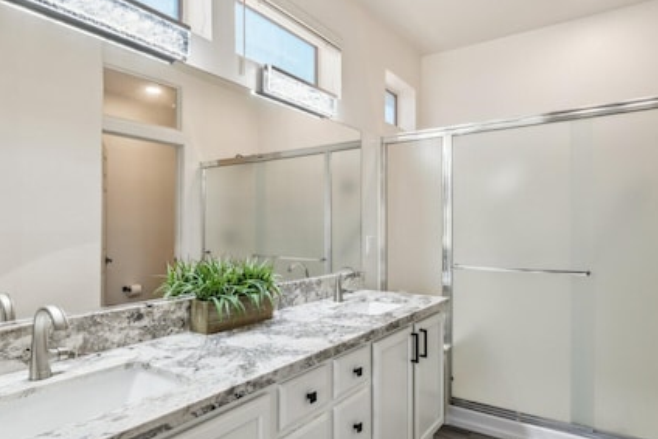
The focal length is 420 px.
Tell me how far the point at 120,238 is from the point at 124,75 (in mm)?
582

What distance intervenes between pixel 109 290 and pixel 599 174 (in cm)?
256

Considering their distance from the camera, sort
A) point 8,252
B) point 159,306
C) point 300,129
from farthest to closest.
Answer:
point 300,129 → point 159,306 → point 8,252

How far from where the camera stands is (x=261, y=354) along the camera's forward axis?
4.49ft

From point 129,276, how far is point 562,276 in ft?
7.72

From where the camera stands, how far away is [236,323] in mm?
1693

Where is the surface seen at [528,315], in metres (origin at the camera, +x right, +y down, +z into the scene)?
(1.20, 0.59, 2.67)

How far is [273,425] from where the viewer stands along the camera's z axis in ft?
4.09

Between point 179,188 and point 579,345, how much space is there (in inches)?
92.9

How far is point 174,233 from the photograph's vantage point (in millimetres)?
1632

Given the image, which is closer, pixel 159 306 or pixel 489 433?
pixel 159 306

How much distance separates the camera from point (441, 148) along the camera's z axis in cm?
297

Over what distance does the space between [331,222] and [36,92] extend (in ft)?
5.67

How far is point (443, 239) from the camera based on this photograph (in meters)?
2.95

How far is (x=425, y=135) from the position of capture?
3.02 meters

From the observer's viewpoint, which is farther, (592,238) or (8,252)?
(592,238)

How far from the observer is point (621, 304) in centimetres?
244

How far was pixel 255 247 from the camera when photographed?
6.81 ft

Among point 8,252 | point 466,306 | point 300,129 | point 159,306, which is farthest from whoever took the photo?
point 466,306

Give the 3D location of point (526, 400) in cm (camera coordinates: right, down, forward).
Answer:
(118, 110, 264)

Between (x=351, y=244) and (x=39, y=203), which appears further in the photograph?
(x=351, y=244)

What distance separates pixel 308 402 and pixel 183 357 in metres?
0.43

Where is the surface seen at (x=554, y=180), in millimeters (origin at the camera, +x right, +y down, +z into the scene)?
(1314, -223, 2626)
